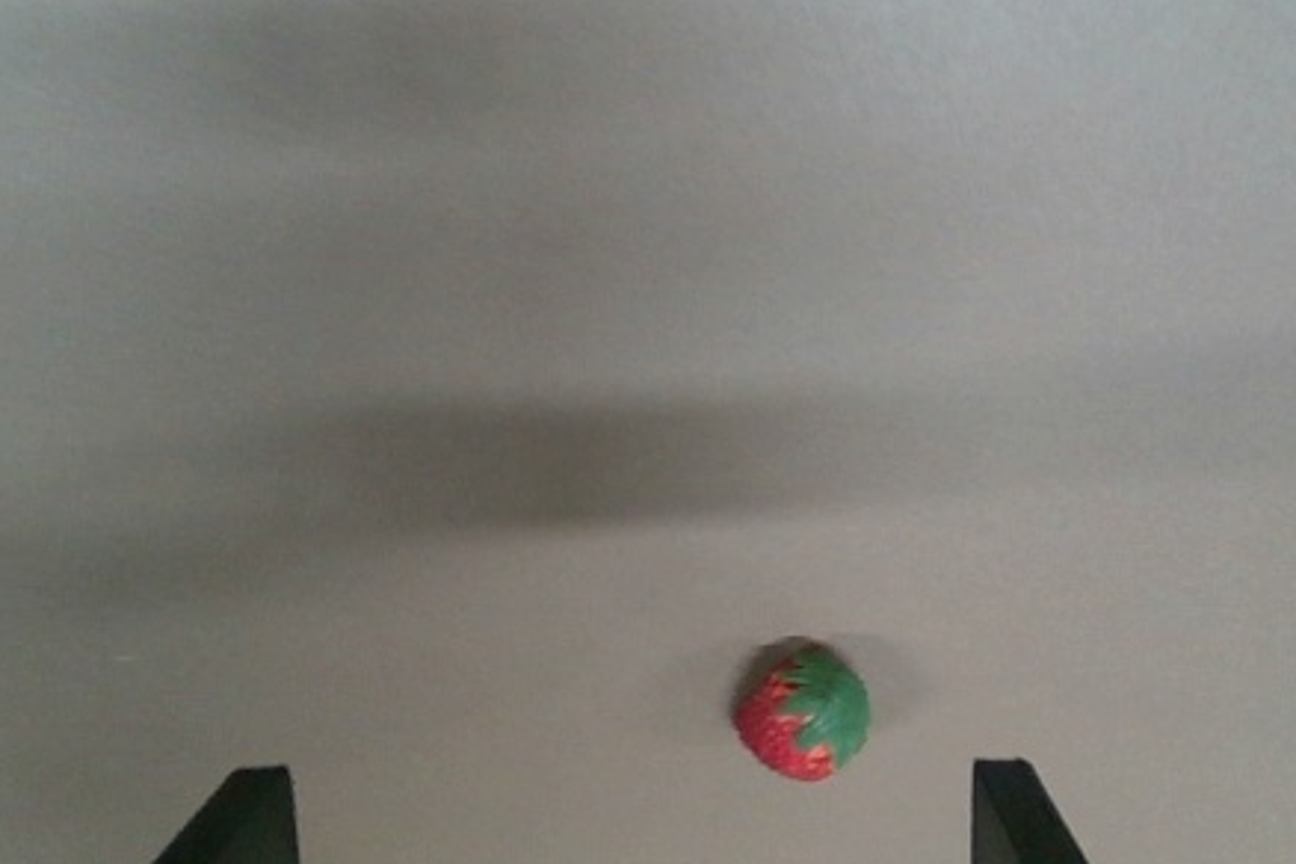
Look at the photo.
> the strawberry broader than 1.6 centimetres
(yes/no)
Yes.
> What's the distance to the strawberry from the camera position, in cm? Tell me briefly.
In camera coordinates, the strawberry has a depth of 29.6 centimetres.
